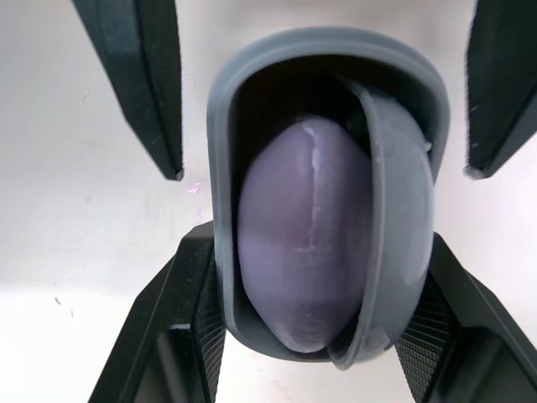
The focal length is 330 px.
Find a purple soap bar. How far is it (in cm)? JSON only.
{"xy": [294, 243], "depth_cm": 5.4}
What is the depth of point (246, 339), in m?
0.069
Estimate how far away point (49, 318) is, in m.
0.147
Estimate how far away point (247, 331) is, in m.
0.069
